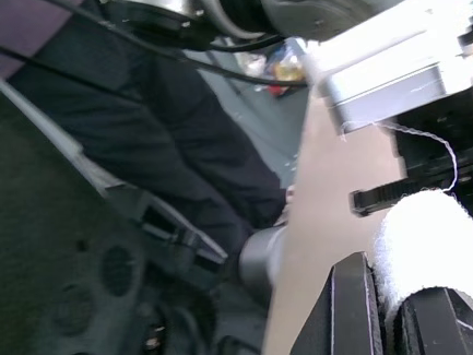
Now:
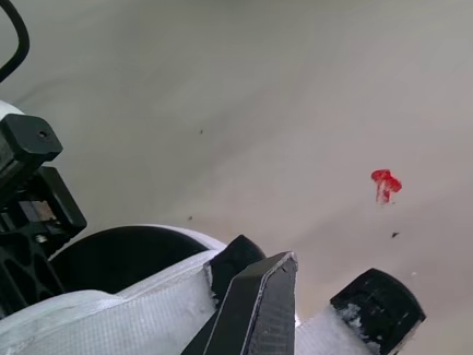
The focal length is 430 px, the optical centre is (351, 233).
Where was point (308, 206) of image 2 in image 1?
out of view
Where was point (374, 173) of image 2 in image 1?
out of view
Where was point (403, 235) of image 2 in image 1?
out of view
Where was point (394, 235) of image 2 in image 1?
out of view
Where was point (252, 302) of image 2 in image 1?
on the gripper
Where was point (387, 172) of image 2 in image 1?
out of view
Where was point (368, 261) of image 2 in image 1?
out of view
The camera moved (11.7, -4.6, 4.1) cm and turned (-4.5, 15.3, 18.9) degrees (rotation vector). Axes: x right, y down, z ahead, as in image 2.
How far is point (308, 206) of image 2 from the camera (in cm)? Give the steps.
Match in image 1: out of view, so can't triangulate
Depth by eye ≈ 17.3 cm
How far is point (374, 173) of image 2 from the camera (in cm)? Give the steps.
Match in image 1: out of view, so can't triangulate
Depth by eye ≈ 16.9 cm
